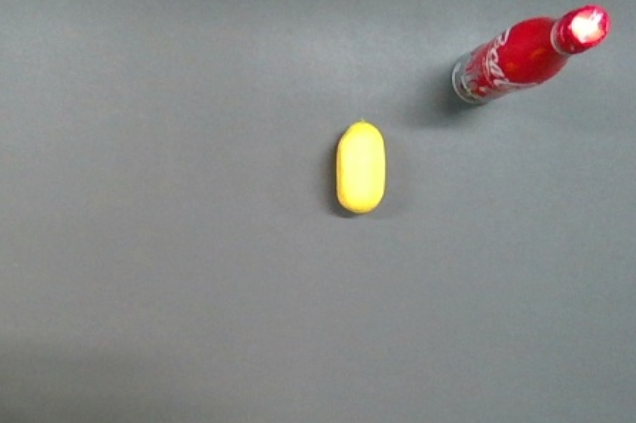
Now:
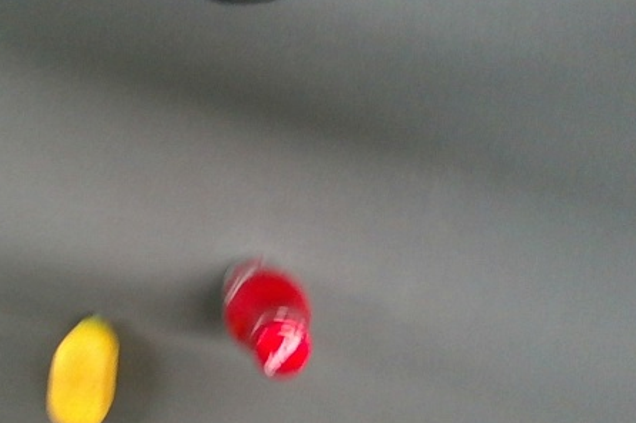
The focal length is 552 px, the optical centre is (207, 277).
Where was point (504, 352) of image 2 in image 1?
out of view
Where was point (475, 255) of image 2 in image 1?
out of view
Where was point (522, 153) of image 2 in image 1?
out of view
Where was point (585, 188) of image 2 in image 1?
out of view
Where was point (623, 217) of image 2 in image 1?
out of view
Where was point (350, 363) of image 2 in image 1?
[565, 129]
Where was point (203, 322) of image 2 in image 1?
[439, 117]
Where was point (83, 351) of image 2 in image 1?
[365, 139]
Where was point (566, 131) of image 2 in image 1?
out of view
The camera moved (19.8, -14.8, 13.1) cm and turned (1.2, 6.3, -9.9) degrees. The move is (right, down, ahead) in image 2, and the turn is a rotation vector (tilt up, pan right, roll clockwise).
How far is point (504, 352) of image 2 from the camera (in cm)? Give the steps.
Same point in image 1: out of view, so can't triangulate
Depth by eye ≈ 45.2 cm
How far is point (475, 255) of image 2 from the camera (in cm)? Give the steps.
Same point in image 1: out of view, so can't triangulate
Depth by eye ≈ 44.0 cm
